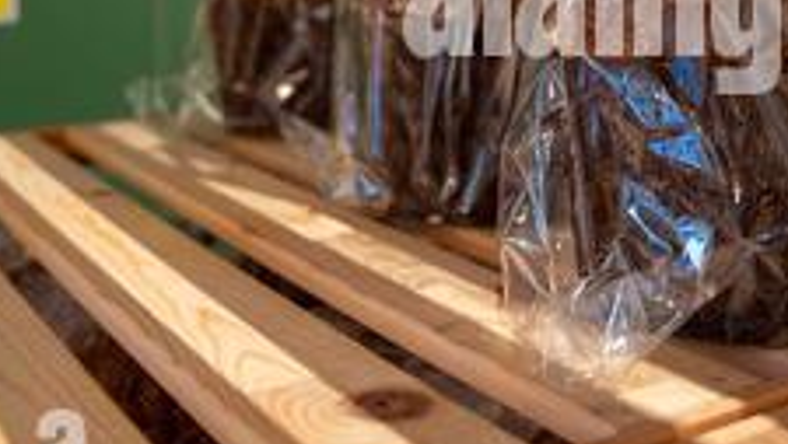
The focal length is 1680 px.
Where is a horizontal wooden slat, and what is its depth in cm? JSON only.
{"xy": [404, 291], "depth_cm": 84.7}
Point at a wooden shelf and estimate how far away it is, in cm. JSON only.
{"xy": [257, 344], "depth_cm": 78.6}
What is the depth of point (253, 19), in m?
1.186
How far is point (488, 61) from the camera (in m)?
0.944
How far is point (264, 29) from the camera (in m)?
1.181
